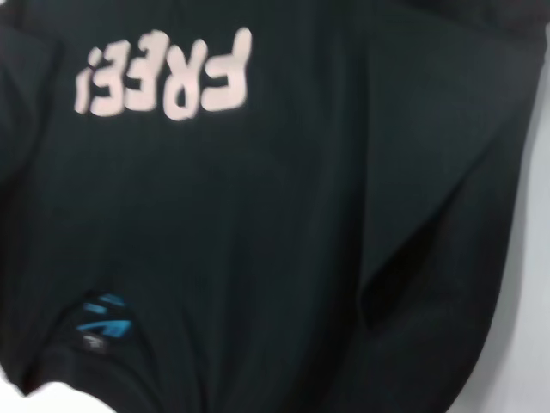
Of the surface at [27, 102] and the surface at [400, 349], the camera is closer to the surface at [400, 349].
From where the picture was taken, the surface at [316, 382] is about 24.2 cm away.
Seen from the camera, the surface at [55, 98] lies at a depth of 42.7 cm.
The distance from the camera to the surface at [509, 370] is 20.3 cm.
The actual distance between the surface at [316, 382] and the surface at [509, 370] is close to 8.4 cm.
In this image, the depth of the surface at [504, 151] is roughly 21.4 cm.
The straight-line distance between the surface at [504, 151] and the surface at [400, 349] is 9.4 cm.
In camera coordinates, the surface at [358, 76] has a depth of 25.5 cm.
